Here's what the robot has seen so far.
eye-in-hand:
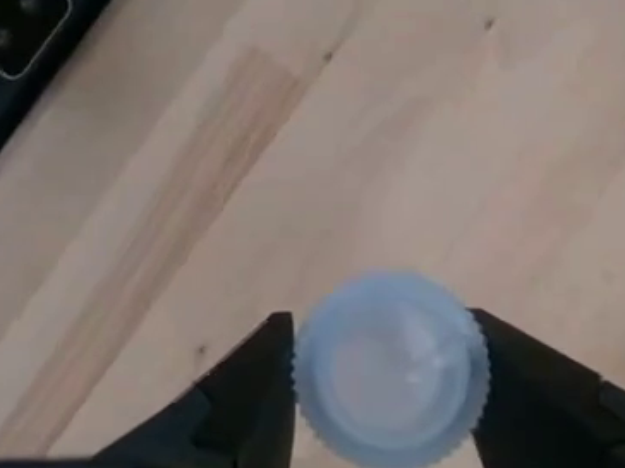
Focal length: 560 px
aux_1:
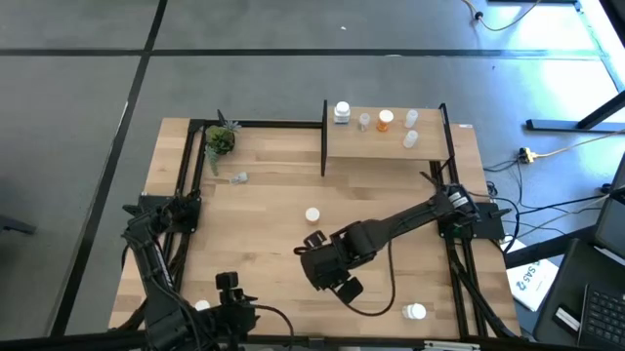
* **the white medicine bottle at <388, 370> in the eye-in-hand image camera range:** 3.4 inches
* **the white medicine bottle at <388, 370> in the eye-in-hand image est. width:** 1.2 inches
